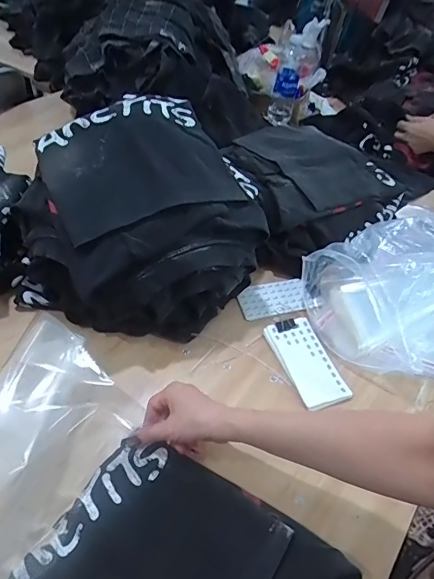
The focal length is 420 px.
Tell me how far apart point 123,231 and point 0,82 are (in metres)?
0.76

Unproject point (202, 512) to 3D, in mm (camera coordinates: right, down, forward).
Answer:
(-16, 245, 459)

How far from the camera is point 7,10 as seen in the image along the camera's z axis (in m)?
1.53

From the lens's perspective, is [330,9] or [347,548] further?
[330,9]

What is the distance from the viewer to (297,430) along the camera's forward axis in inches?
16.48

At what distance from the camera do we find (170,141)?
1.943 feet

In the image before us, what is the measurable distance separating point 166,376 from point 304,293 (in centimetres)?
26.7

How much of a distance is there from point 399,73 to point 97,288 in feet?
3.81

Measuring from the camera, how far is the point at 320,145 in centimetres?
84.9

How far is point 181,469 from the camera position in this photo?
0.48 meters

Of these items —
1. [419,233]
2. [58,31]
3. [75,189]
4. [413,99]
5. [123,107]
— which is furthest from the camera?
[413,99]

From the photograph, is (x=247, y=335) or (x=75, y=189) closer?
(x=75, y=189)

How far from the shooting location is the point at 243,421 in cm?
44.0

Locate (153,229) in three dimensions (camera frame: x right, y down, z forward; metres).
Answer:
(-0.080, -0.076, 0.530)

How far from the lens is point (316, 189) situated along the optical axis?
0.74 m

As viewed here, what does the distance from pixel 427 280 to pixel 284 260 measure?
0.22m

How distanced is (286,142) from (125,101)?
13.57 inches

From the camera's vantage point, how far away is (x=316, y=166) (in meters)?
0.78

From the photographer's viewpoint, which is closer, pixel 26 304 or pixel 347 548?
pixel 347 548

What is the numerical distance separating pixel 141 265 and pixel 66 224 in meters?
0.11

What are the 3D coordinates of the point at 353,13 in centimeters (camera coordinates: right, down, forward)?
(36.2, -73.2, 110.4)

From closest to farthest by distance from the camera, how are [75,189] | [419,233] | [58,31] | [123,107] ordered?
[75,189], [123,107], [419,233], [58,31]

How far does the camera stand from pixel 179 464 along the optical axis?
0.49m
